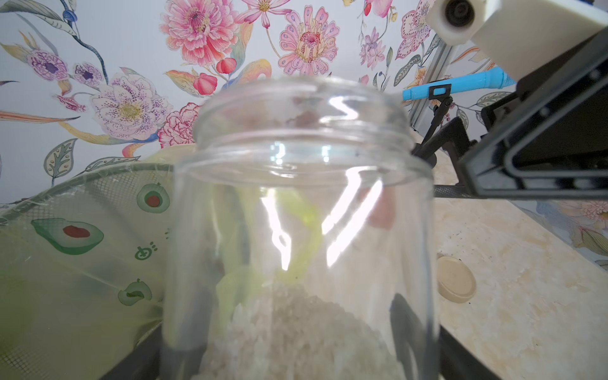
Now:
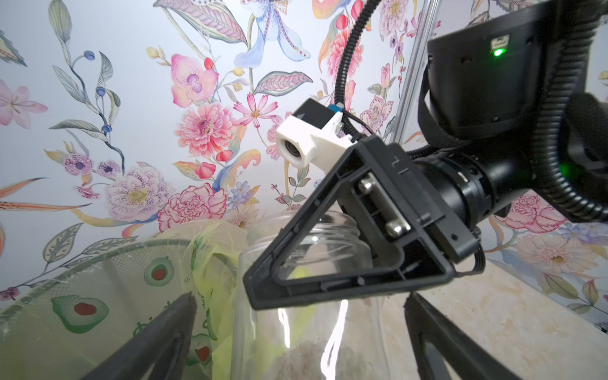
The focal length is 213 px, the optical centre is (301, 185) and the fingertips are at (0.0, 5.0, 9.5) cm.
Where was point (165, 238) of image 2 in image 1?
[153, 163]
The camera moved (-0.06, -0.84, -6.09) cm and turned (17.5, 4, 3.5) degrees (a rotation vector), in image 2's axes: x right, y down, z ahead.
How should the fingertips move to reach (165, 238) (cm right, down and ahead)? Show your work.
Match in image 1: (153, 163)
Lens distortion: small
Without the rotation = (153, 163) rotated by (-17.5, -4, -3.5) degrees = (127, 240)
Parallax in x = 127 - 165 = -38 px
Pixels from centre = 127 - 301 = -174 px
Depth = (focal length · move right - pixels from centre · move ahead) / parallax = (213 · (-0.06) - (-174) · (-6.09)) / (-38) = (-12.78 - 1059.66) / (-38) = -1072.44 / (-38) = 28.2 cm
Right of the camera ≈ -17.9 cm
Down from the camera ≈ 6.7 cm
From the fingertips = (right, down, depth) - fingertips = (-17.9, 6.7, 28.2) - (0.0, 5.0, 9.5) = (-17.9, 1.7, 18.7) cm
Would the fingertips close on that exact spot? no
